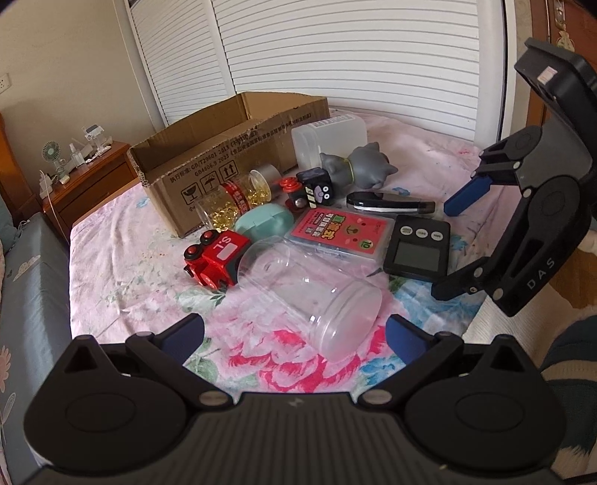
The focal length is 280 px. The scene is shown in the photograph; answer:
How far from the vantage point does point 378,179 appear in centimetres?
26.5

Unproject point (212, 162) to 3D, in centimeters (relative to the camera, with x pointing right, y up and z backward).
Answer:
(-8.8, 9.3, -27.2)

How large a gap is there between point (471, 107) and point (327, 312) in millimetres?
532

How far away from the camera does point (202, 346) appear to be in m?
0.196

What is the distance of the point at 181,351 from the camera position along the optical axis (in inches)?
4.35

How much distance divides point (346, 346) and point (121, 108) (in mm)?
1620

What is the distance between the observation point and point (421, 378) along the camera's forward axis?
0.065 metres

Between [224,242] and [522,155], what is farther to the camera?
[224,242]

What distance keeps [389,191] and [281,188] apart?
0.118 metres

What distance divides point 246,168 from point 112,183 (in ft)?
3.272

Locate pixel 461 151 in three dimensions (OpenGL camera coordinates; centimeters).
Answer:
(23.0, 13.8, -31.9)

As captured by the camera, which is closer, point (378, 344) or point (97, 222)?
point (378, 344)

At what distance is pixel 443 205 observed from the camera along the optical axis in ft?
0.828

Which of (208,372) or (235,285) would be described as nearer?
(208,372)

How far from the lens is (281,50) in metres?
0.597

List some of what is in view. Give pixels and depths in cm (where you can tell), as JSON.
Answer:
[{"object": "open cardboard box", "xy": [231, 149], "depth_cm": 27.9}, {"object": "black digital timer", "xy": [416, 248], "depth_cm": 21.2}, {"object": "nightstand", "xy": [86, 172], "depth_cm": 86.1}, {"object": "red toy train", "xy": [215, 257], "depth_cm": 22.2}, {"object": "clear plastic jar", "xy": [310, 295]}]

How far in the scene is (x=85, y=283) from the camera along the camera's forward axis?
27.7cm

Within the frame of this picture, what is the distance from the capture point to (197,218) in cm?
29.3
